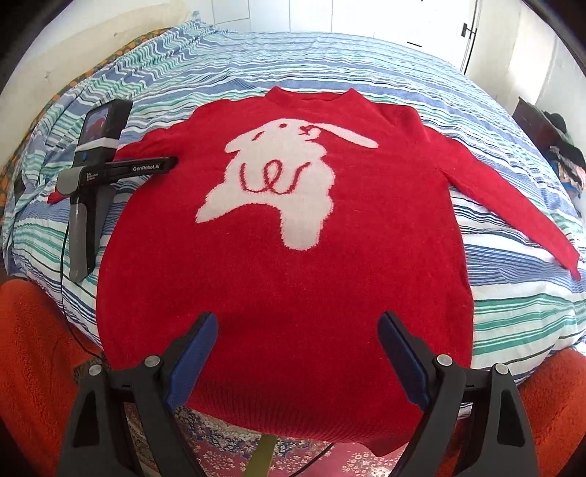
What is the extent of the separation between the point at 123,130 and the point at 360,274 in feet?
1.805

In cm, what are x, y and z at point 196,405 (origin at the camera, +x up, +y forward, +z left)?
(-12.0, 13.4, 7.9)

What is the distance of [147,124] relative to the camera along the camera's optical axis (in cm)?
33.8

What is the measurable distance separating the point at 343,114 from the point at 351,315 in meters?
0.288

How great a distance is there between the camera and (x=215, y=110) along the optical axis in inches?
12.11

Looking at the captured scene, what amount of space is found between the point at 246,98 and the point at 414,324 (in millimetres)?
422

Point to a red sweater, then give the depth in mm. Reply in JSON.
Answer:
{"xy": [293, 278], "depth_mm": 154}

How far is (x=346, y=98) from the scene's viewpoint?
30.8 cm

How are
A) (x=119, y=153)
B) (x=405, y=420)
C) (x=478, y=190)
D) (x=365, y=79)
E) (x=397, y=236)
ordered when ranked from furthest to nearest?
(x=365, y=79) > (x=119, y=153) > (x=478, y=190) > (x=397, y=236) > (x=405, y=420)

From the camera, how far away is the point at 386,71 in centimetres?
44.4

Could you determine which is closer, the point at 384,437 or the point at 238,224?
the point at 384,437

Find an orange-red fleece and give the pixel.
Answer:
[33,367]

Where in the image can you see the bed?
[366,55]

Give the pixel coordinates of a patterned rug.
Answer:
(227, 447)

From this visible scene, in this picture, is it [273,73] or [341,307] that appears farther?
[273,73]

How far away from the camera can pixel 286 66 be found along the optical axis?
0.449 m

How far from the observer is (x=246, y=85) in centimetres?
38.5

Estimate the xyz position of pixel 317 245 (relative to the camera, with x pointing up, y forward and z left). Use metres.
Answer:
(0.005, 0.166, -0.015)

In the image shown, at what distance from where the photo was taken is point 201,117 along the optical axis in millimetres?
299

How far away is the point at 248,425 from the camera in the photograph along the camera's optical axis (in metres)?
0.130

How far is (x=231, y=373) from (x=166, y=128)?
406mm
